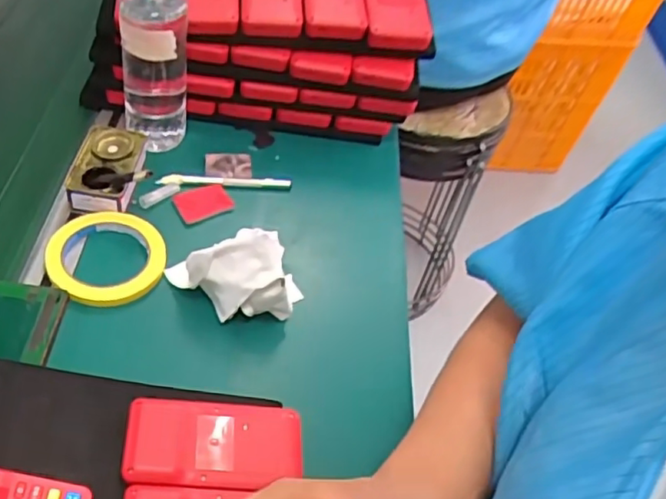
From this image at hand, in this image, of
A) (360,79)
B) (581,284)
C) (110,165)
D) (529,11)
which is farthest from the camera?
(529,11)

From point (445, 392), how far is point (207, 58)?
469 mm

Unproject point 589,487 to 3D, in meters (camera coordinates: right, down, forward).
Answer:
(0.095, 0.091, 0.249)

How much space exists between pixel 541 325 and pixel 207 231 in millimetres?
345

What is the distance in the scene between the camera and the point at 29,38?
4.470 feet

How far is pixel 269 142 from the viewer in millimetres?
717

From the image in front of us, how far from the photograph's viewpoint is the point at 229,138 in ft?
2.374

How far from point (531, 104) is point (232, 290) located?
1642mm

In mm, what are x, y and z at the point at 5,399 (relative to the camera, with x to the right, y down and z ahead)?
(-239, 110, 404)

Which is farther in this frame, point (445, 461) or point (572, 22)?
point (572, 22)

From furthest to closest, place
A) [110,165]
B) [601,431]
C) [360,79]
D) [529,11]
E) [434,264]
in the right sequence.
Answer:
[434,264], [529,11], [360,79], [110,165], [601,431]

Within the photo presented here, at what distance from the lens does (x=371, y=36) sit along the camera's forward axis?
26.23 inches

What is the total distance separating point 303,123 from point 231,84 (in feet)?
0.302

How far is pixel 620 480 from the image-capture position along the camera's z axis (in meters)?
0.239

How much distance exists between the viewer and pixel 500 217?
2.171 meters

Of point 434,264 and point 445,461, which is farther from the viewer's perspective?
point 434,264

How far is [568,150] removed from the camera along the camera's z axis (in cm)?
215.9

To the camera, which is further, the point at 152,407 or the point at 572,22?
the point at 572,22

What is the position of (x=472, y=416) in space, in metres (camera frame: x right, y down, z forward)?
(0.079, 0.098, 0.373)

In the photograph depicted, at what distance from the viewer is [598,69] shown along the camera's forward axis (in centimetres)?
195.4

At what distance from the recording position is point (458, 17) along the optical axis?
106.0 centimetres

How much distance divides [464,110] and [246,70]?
24.40 inches

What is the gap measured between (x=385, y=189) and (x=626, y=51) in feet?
5.008
